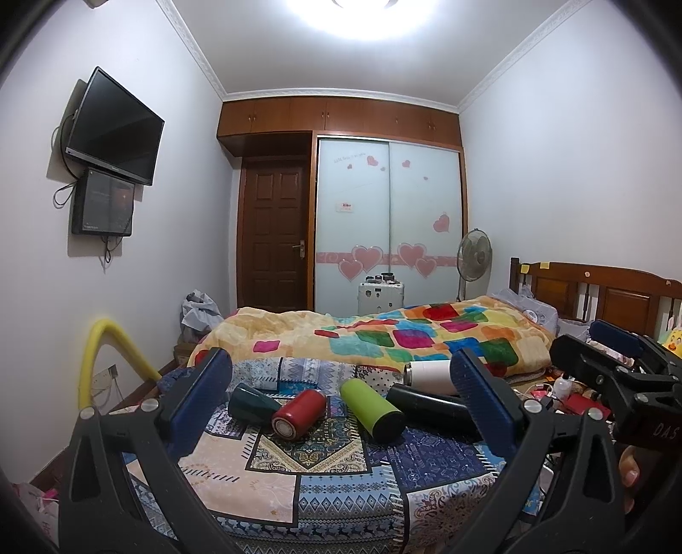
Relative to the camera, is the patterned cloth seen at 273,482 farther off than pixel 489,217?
No.
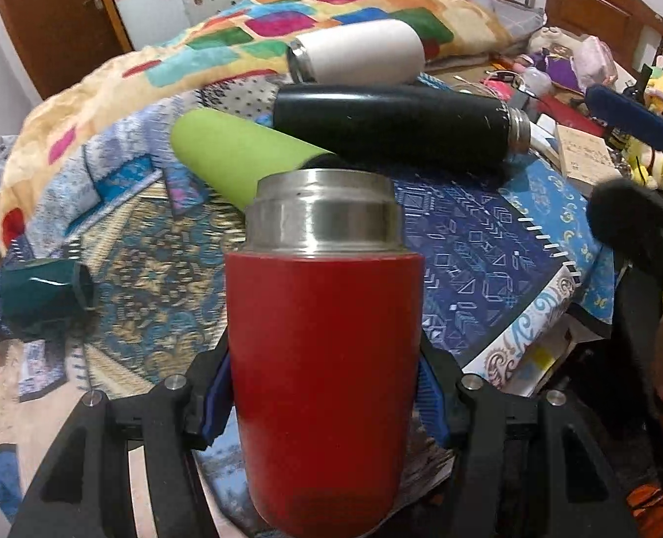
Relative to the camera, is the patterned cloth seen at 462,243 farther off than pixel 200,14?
No.
